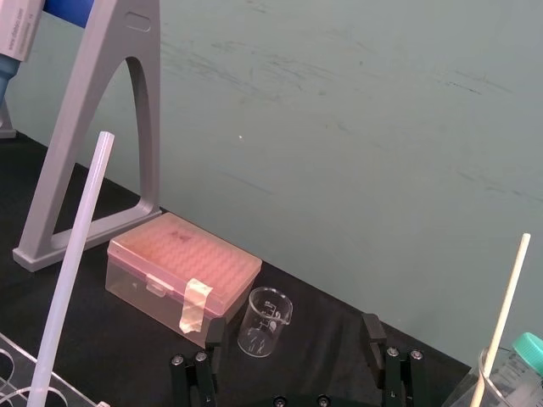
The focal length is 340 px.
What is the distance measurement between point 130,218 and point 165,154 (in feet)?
1.326

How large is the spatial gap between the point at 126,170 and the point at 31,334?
0.619 meters

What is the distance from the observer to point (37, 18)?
273 mm

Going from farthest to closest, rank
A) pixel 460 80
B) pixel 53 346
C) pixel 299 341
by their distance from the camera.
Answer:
pixel 460 80 → pixel 299 341 → pixel 53 346

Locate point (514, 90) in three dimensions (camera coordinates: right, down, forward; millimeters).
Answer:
(368, -183, 509)

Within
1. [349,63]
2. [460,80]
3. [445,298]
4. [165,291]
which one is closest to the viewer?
[165,291]

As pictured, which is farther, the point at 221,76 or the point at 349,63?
the point at 221,76

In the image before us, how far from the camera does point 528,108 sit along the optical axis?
1.672 ft

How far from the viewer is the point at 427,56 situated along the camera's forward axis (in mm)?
534

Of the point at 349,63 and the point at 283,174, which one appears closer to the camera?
the point at 349,63

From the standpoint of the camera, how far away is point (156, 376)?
0.248 m

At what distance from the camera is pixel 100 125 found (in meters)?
0.795

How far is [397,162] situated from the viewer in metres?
0.596

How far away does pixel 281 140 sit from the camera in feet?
2.159

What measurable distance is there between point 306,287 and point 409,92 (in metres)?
0.377

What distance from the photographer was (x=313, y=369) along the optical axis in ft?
0.993

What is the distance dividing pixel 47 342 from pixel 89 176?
7.6 centimetres

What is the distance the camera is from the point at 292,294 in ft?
1.268

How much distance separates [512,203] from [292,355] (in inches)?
18.69

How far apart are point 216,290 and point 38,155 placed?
1.247ft

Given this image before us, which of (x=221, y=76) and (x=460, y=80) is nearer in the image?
(x=460, y=80)

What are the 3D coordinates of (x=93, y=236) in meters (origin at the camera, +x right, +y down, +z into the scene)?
(-0.186, 0.028, 0.341)

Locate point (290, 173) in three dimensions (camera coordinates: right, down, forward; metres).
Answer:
(0.031, -0.071, 0.672)
